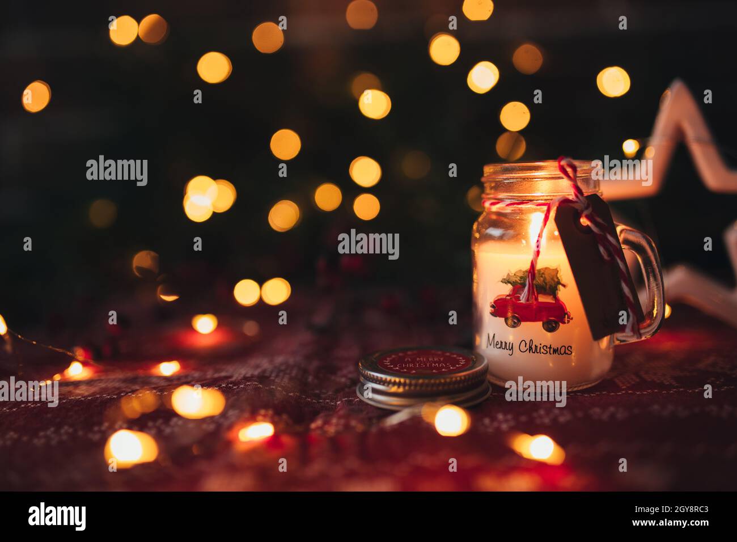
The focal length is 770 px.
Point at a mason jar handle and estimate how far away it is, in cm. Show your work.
Pixel: (651, 282)
Edges: (640, 232), (649, 336)
Span in pixels = sqrt((649 - 640)^2 + (336 - 232)^2) = 104 px
True span: about 5.1 cm
Depth = focal length * true span / span in pixels = 770 * 5.1 / 104 = 37.8 cm
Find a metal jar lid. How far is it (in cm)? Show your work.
Pixel: (422, 377)
Edges: (359, 379), (486, 376)
Span in pixels = sqrt((486 - 359)^2 + (379 - 376)^2) = 127 px
True span: about 6.0 cm
Depth = focal length * true span / span in pixels = 770 * 6.0 / 127 = 36.4 cm
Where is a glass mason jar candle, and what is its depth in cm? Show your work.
Pixel: (559, 300)
Edges: (515, 165), (568, 389)
Span in pixels = sqrt((568 - 515)^2 + (389 - 165)^2) = 230 px
True span: about 11.2 cm
Depth = focal length * true span / span in pixels = 770 * 11.2 / 230 = 37.5 cm
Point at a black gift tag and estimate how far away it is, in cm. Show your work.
Pixel: (594, 269)
Edges: (571, 206), (612, 333)
Span in pixels = sqrt((612 - 571)^2 + (333 - 206)^2) = 133 px
True span: about 6.2 cm
Depth = focal length * true span / span in pixels = 770 * 6.2 / 133 = 35.9 cm
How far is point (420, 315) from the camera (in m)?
0.507
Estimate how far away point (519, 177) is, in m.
0.378
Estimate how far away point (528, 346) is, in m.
0.371
